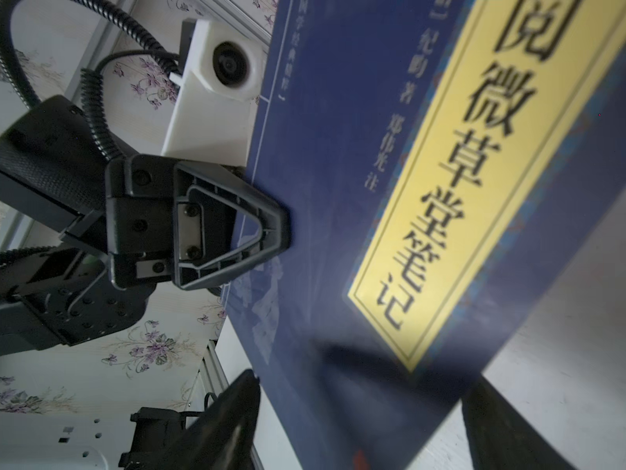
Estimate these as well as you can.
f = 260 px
Operator: fingertips to the cover located at (x=445, y=194), full move in tool frame pls
Robot: 2.2 centimetres right, 6.7 centimetres up and 0.2 centimetres back.
